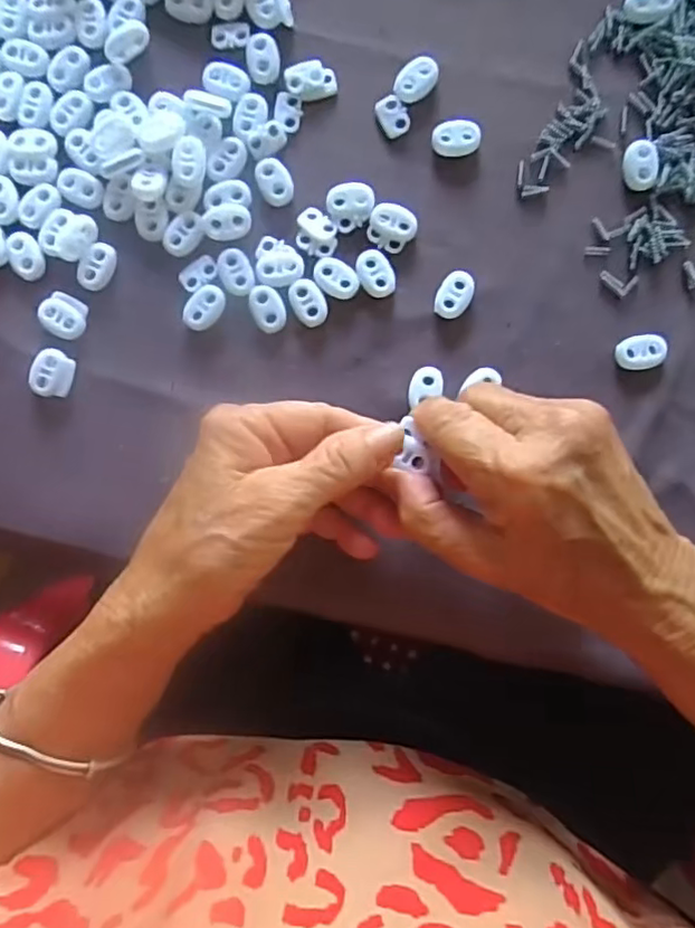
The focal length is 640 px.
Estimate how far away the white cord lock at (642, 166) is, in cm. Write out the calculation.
Endpoints: (640, 139), (640, 192)
Real size ≈ 2.5 cm
Apparent size = 192 − 139 = 53 px
Depth = focal length × real size ÷ apparent size = 640 × 2.5 ÷ 53 = 30.2 cm
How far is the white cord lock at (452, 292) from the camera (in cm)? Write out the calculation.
Endpoints: (454, 270), (454, 319)
Real size ≈ 2.3 cm
Apparent size = 319 − 270 = 49 px
Depth = focal length × real size ÷ apparent size = 640 × 2.3 ÷ 49 = 30.0 cm
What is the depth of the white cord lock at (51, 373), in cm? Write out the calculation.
Endpoints: (51, 348), (51, 397)
Real size ≈ 2.3 cm
Apparent size = 397 − 348 = 49 px
Depth = focal length × real size ÷ apparent size = 640 × 2.3 ÷ 49 = 30.0 cm
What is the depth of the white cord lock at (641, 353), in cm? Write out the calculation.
Endpoints: (613, 353), (667, 353)
Real size ≈ 2.5 cm
Apparent size = 667 − 613 = 54 px
Depth = focal length × real size ÷ apparent size = 640 × 2.5 ÷ 54 = 29.6 cm
